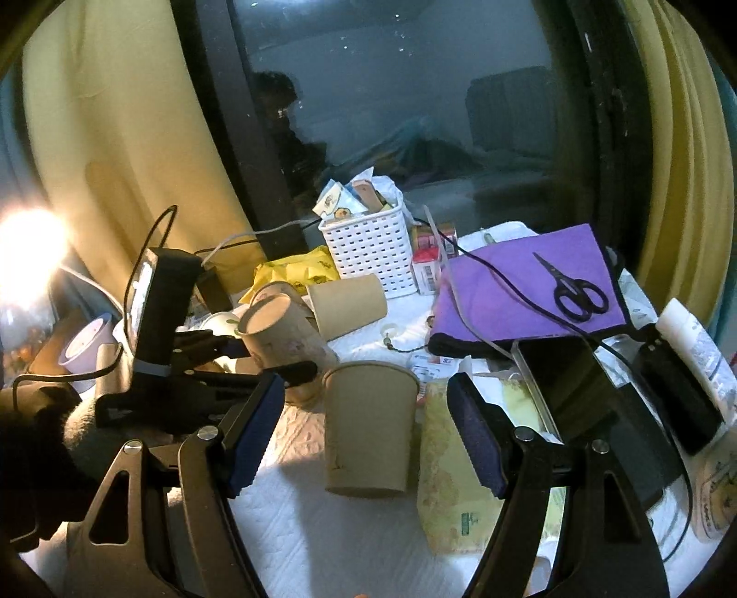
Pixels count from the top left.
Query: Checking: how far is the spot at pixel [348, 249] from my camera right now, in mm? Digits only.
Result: 333
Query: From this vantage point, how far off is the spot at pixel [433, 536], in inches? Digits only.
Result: 4.3
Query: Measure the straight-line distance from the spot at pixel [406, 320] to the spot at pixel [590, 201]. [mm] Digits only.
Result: 714
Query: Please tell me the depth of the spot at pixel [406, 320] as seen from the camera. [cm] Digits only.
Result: 32.3
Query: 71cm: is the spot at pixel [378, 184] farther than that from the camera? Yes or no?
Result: No.
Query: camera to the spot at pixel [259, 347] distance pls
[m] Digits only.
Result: 0.214
